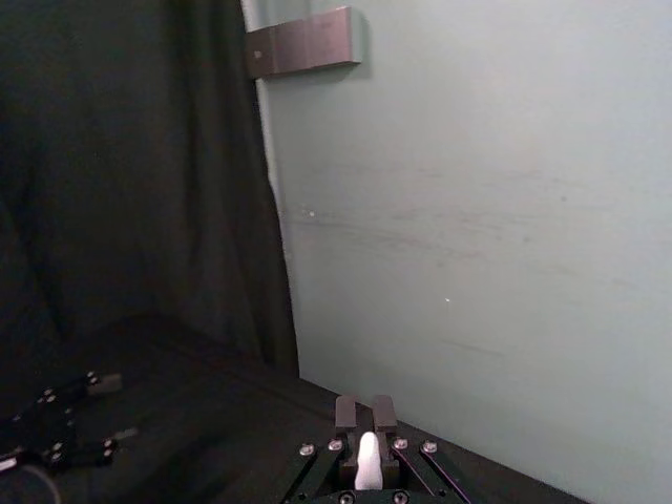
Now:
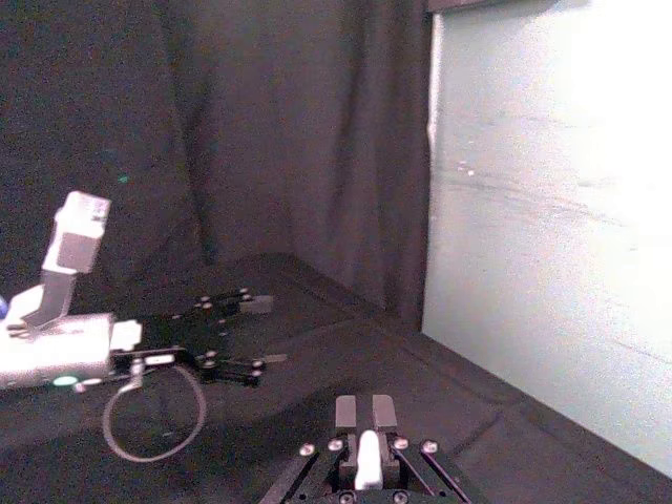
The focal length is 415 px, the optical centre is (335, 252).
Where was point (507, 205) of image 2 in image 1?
[345, 238]
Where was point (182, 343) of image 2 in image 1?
[23, 444]
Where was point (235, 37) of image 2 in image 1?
[58, 112]
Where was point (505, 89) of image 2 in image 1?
[326, 142]
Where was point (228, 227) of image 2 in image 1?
[81, 298]
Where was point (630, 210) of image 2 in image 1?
[432, 235]
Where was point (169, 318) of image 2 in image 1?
[9, 421]
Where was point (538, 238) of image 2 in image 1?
[373, 264]
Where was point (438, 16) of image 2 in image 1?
[260, 80]
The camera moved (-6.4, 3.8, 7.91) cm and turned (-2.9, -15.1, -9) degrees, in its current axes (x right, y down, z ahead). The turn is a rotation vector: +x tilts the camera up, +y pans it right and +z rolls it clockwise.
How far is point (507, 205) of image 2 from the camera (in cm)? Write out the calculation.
In image 1: (345, 238)
Lens distortion: small
With the camera's turn undone = (345, 238) rotated by (2.9, 15.1, 9) degrees = (461, 227)
Shift in x = 461 − 507 = -46 px
Pixels from centre = 461 − 335 = 126 px
Depth = (focal length × move right − pixels from centre × move ahead) ÷ shift = (415 × (-6.4) − 126 × 7.91) ÷ (-46) = (-2656 − 996.66) ÷ (-46) = -3652.66 ÷ (-46) = 79.4 cm
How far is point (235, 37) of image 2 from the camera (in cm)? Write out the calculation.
In image 1: (58, 112)
Lens distortion: small
With the camera's turn undone = (58, 112) rotated by (2.9, 15.1, 9) degrees = (214, 77)
Shift in y = 77 − 37 = 40 px
Pixels from centre = 77 − 252 = -175 px
Depth = (focal length × move down − pixels from centre × move ahead) ÷ shift = (415 × 3.8 − (-175) × 7.91) ÷ 40 = (1577 − (-1384.25)) ÷ 40 = 2961.25 ÷ 40 = 74.0 cm
